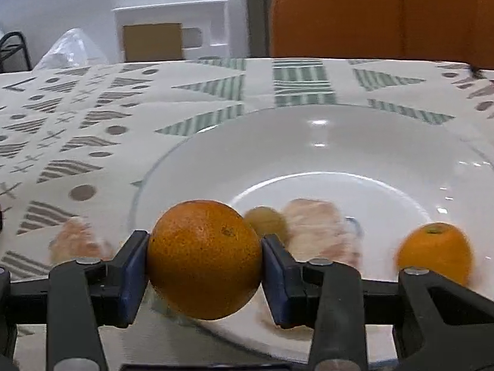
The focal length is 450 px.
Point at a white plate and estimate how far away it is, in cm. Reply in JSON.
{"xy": [395, 173], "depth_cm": 26.6}
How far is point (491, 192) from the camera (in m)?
0.208
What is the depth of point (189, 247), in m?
0.116
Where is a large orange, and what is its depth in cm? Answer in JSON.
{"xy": [203, 262], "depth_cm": 11.4}
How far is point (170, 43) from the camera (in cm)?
170.6
